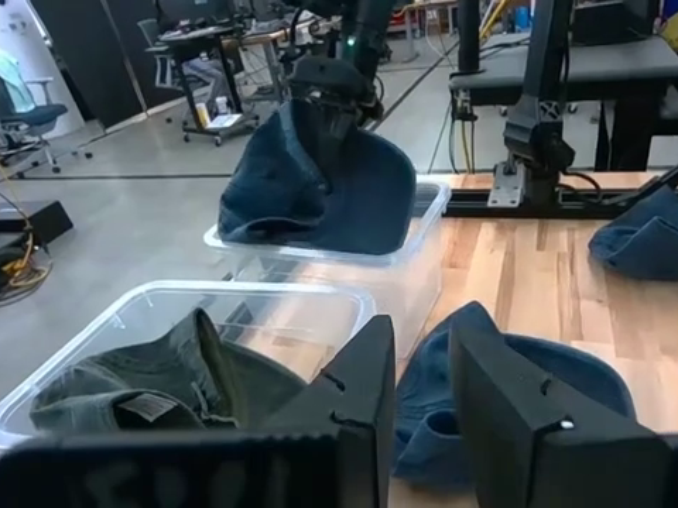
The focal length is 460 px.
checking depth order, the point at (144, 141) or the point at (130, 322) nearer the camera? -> Of the point at (144, 141) and the point at (130, 322), the camera is closer to the point at (130, 322).
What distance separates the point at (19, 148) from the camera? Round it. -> The camera is separated from the point at (19, 148) by 4.9 m.
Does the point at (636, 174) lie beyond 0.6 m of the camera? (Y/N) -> Y
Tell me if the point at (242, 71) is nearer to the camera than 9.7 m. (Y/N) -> Y
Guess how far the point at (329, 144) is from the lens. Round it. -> From the lens, the point at (329, 144) is about 0.5 m away.
